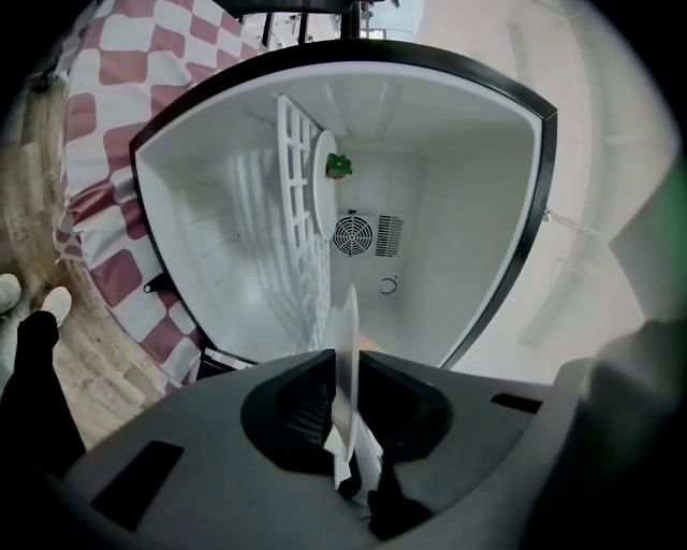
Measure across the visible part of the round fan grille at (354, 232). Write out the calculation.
Physical size ≈ 7.6 cm
Endpoints: (344, 252), (361, 219)
Apparent size = √((361 - 344)² + (252 - 219)²) = 37 px
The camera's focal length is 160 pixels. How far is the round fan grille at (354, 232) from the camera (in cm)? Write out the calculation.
Distance from the camera = focal length · physical size / apparent size = 160 · 7.6 / 37 = 32.9 cm
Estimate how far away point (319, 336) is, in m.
0.290
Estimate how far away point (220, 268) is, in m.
0.275
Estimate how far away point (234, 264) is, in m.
0.315
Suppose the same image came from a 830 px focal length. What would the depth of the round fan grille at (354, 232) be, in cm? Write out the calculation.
Distance from the camera = focal length · physical size / apparent size = 830 · 7.6 / 37 = 170.5 cm
